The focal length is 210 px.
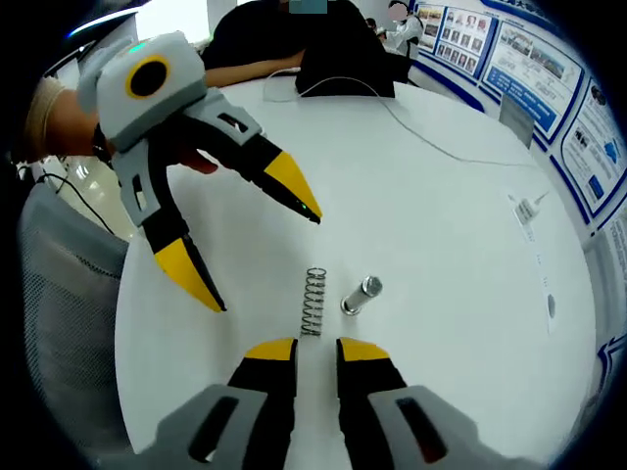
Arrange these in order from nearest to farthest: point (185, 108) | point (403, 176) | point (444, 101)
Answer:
point (185, 108) → point (403, 176) → point (444, 101)

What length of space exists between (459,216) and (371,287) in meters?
0.19

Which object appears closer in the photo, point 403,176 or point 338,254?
point 338,254

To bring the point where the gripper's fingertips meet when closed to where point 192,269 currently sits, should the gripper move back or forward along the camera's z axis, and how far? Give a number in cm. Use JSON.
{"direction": "back", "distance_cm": 3.1}

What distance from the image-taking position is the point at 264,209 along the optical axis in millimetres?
198

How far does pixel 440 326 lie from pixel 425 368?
4.0 centimetres

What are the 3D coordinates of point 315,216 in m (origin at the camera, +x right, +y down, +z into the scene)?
(-0.001, -0.016, 0.128)

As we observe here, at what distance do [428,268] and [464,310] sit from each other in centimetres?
6.0

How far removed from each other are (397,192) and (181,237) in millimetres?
215

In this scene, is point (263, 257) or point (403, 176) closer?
point (263, 257)

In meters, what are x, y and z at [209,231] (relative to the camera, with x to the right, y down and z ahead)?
(-0.105, -0.010, 0.182)

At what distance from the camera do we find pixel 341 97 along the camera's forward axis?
35.0cm

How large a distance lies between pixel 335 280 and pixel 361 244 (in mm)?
43

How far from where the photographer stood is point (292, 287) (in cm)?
16.3

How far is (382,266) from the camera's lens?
0.576ft

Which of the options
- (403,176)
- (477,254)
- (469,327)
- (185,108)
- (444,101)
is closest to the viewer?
(185,108)

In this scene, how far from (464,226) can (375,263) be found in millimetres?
137

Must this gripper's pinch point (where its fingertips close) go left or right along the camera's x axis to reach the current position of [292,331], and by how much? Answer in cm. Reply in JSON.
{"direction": "left", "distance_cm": 2.3}

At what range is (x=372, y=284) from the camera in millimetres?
107

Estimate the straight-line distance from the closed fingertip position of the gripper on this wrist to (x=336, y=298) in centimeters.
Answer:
4.1

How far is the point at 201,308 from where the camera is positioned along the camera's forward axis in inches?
5.79

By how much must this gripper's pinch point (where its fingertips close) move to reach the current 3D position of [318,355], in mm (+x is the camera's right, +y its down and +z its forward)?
(-3, 23, 12)

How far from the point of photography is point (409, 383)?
0.13 m

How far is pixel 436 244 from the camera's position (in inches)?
7.49

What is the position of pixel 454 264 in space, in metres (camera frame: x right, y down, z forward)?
(0.141, 0.024, 0.180)

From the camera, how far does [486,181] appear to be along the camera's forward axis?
259 millimetres

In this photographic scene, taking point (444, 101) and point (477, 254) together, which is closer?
point (477, 254)
